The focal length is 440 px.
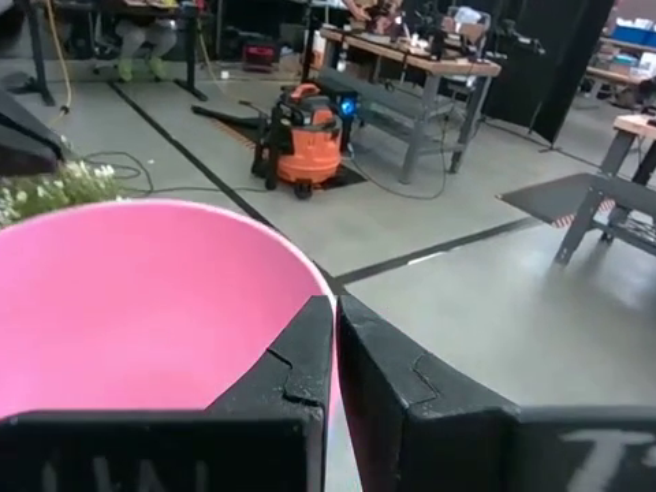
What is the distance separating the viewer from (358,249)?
8.071ft

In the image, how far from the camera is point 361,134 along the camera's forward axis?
4119mm

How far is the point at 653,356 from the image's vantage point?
204.4cm

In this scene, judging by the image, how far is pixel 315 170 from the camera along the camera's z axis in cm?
287.9

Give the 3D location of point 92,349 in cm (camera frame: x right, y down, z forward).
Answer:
(-10.1, 4.4, 18.4)

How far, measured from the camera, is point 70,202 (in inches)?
12.23

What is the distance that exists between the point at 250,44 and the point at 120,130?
2.533m

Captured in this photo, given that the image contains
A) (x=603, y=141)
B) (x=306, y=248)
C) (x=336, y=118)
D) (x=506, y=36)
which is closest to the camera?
(x=306, y=248)

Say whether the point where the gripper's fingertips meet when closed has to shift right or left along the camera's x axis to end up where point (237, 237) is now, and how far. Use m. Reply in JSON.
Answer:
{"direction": "left", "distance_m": 0.041}

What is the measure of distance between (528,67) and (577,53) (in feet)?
1.419

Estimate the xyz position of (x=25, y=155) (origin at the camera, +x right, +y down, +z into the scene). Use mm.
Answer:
(-111, -33, 156)

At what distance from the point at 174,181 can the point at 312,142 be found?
3.048 feet

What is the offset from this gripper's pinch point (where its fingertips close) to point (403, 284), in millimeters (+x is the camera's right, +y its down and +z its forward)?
(367, 174, 2131)

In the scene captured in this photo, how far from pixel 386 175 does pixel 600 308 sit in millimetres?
1657

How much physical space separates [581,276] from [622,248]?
614 millimetres

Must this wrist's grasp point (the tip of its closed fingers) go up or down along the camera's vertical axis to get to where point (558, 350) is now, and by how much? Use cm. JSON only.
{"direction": "down", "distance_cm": 43.4}

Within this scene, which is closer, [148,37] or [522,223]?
[522,223]

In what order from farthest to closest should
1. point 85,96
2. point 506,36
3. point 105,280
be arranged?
point 85,96 > point 506,36 > point 105,280

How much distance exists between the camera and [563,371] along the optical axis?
187.8 centimetres

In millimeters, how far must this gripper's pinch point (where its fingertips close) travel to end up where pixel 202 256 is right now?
98

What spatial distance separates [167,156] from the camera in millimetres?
3178

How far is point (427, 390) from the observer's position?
64mm

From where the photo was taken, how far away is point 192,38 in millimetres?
4730

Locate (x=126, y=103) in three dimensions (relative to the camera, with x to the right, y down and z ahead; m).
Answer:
(-1.870, -1.322, 4.017)

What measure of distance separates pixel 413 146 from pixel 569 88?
7.698ft

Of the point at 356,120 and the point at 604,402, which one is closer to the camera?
the point at 604,402
